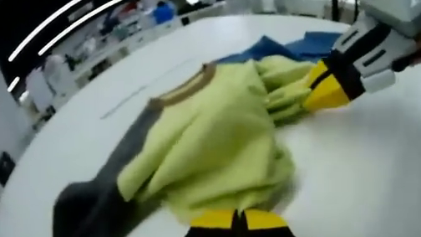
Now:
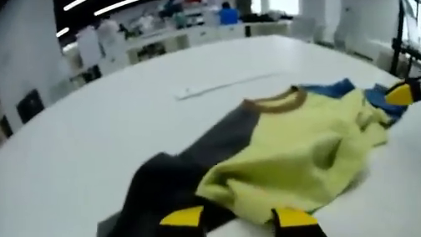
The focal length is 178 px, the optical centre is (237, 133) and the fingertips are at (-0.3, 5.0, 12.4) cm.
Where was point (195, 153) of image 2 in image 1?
[106, 172]
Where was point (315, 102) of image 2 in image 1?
[225, 73]
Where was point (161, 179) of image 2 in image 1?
[79, 208]
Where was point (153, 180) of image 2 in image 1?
[69, 212]
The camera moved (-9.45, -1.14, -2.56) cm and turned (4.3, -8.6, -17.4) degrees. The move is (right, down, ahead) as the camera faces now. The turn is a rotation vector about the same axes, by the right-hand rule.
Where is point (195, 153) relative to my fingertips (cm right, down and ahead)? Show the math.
Match in image 1: (106, 172)
Lens distortion: too large to triangulate
Depth ≈ 22.6 cm
Right of the camera ≈ -5.5 cm
Down from the camera ≈ 2.6 cm
From the fingertips = (right, down, depth) - fingertips = (-5.5, 2.6, 22.6) - (-0.3, 5.0, 12.4) = (-5.2, -2.4, 10.2) cm
Is that point where the fingertips would close? no
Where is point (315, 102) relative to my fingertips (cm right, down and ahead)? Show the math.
Match in image 1: (225, 73)
Lens distortion: too large to triangulate
Depth ≈ 30.2 cm
Right of the camera ≈ 14.4 cm
Down from the camera ≈ -5.7 cm
From the fingertips = (right, down, depth) - fingertips = (14.4, -5.7, 30.2) - (-0.3, 5.0, 12.4) = (14.7, -10.7, 17.8) cm
Is that point where the fingertips would close? no
